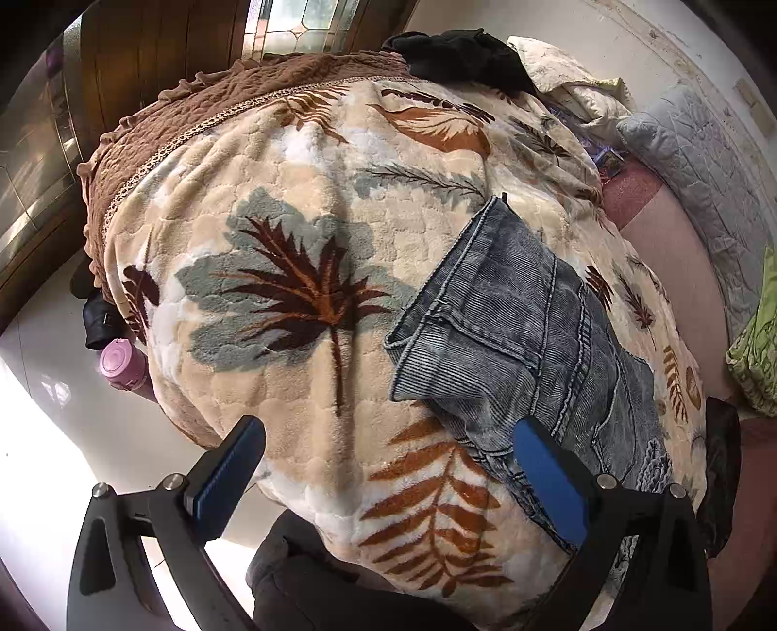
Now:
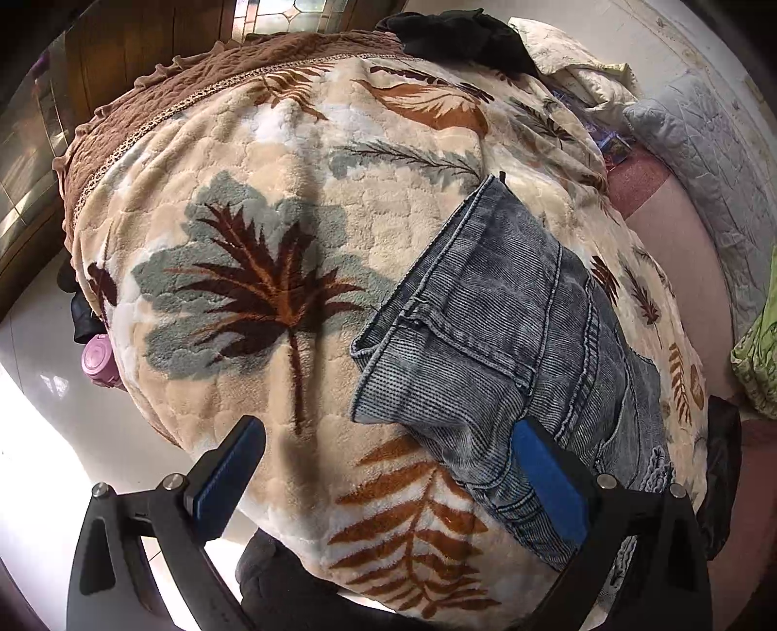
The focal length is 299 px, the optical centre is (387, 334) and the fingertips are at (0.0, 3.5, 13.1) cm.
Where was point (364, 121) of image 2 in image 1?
[381, 144]
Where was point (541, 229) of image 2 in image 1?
[538, 244]
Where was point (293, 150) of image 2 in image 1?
[323, 172]
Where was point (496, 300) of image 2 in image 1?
[504, 301]
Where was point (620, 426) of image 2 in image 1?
[614, 413]
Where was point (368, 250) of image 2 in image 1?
[392, 262]
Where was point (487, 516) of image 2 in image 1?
[500, 491]
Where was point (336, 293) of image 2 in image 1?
[367, 298]
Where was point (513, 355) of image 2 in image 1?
[521, 344]
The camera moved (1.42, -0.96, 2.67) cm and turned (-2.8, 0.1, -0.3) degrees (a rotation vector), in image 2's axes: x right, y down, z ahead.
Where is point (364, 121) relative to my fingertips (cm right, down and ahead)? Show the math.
Same point in image 1: (381, 144)
Lens distortion: too large to triangulate
Estimated depth ≈ 21.2 cm
Right of the camera ≈ -2.0 cm
Down from the camera ≈ -18.7 cm
From the fingertips = (right, down, depth) - fingertips = (-2.0, -18.7, 21.2) - (0.0, 3.5, 13.1) = (-2.0, -22.2, 8.1) cm
Would closing now pinch that exact spot? no
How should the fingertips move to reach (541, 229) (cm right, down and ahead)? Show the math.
Same point in image 1: (538, 244)
Lens distortion: too large to triangulate
Estimated depth ≈ 17.1 cm
Right of the camera ≈ 10.2 cm
Down from the camera ≈ -7.0 cm
From the fingertips = (right, down, depth) - fingertips = (10.2, -7.0, 17.1) - (0.0, 3.5, 13.1) = (10.2, -10.5, 4.0) cm
Would closing now pinch that exact spot? no
